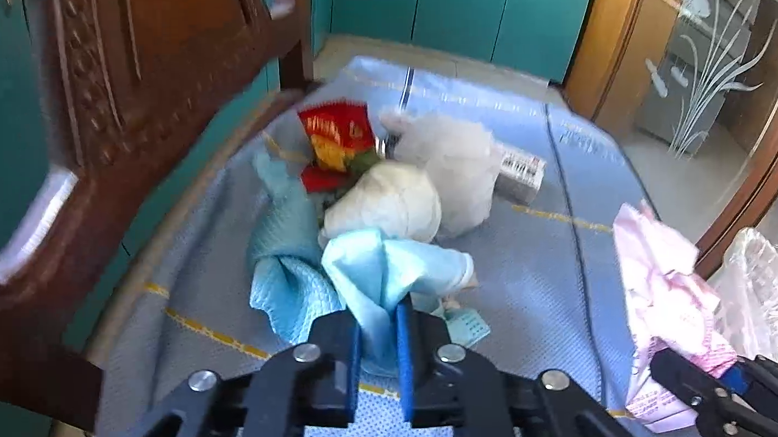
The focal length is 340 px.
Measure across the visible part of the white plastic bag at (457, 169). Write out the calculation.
Physical size ≈ 7.8 cm
Endpoints: (424, 113), (487, 218)
Apparent size = sqrt((487 - 424)^2 + (218 - 113)^2) = 122 px
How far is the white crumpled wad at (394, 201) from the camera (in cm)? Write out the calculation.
Physical size ≈ 5.4 cm
Endpoints: (333, 203), (440, 200)
Apparent size = sqrt((440 - 333)^2 + (203 - 200)^2) = 107 px
Distance from the camera = focal length * physical size / apparent size = 340 * 5.4 / 107 = 17.2 cm
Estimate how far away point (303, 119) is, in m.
0.27
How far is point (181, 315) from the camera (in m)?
0.16
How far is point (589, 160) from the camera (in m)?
0.31
